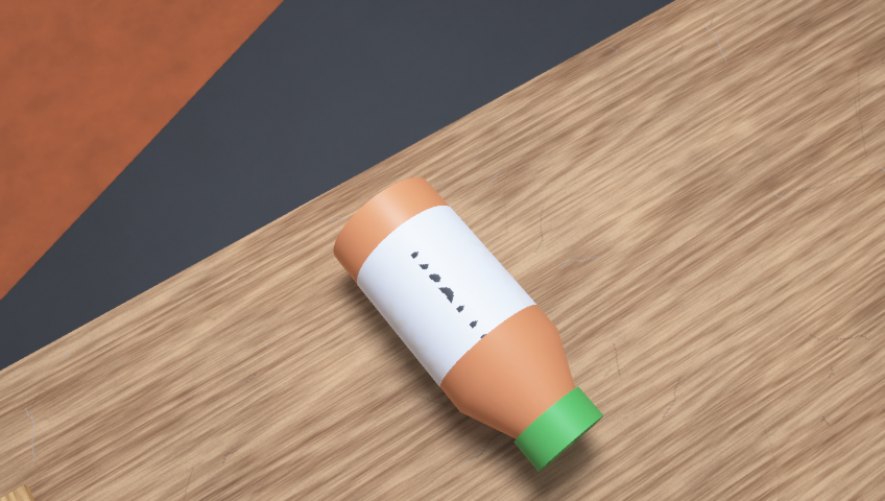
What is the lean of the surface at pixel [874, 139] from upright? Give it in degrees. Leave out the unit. 90
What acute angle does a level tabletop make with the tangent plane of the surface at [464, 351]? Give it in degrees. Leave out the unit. 31
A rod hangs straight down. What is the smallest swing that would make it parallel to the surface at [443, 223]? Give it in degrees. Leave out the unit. 58
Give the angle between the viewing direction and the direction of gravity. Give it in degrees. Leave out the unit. 22
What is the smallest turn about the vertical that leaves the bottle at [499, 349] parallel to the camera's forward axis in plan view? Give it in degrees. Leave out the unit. 38
